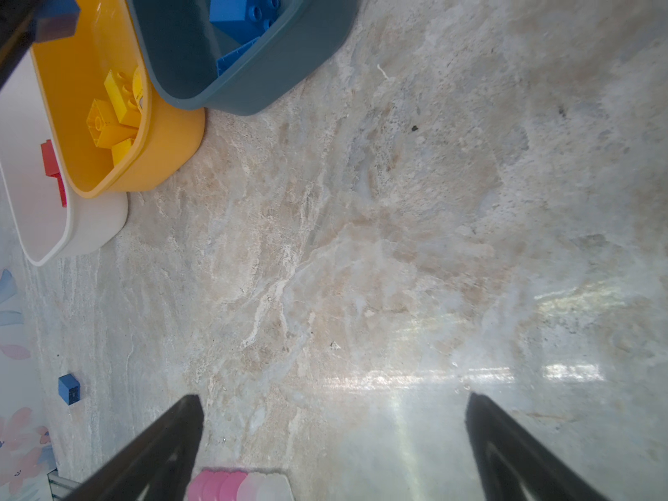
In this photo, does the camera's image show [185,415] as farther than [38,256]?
No

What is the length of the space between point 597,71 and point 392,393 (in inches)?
8.69

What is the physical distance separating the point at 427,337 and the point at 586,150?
0.448 feet

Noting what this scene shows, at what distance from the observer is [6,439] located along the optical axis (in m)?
0.563

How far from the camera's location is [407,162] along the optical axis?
0.632ft

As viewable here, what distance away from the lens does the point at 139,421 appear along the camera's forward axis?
39.7cm

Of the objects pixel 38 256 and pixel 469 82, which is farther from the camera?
pixel 38 256

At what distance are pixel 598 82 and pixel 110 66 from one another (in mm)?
467

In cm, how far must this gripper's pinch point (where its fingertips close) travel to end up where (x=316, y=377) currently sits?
16.1

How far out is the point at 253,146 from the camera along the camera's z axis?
0.834ft

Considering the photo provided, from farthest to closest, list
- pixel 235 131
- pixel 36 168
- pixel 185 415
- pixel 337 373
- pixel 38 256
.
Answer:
pixel 36 168 → pixel 38 256 → pixel 235 131 → pixel 337 373 → pixel 185 415

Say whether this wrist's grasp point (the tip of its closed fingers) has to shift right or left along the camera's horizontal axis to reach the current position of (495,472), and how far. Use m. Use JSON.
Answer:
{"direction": "right", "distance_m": 0.047}

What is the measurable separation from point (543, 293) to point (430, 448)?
12.9cm

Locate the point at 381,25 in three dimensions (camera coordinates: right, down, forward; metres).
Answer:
(0.033, -0.144, 0.191)

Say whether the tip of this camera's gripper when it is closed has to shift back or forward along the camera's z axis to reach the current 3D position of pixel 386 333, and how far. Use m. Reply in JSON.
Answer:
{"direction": "forward", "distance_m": 0.117}

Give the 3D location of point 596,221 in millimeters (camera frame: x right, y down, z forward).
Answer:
(140, -14, 149)

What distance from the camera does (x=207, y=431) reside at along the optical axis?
0.325 metres

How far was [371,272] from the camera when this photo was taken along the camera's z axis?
0.697 feet

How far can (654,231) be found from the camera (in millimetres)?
140

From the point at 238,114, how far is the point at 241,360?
219mm

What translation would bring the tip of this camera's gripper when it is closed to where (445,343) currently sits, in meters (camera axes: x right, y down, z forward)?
(0.077, 0.009, 0.098)

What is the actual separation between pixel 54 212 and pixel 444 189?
0.517 metres

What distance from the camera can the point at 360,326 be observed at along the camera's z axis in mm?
221

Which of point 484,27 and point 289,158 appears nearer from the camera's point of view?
point 484,27

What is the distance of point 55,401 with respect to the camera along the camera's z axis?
54.2 centimetres

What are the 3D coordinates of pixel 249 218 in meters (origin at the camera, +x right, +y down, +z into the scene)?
(-0.080, -0.028, 0.265)

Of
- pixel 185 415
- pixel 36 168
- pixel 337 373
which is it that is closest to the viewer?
pixel 185 415
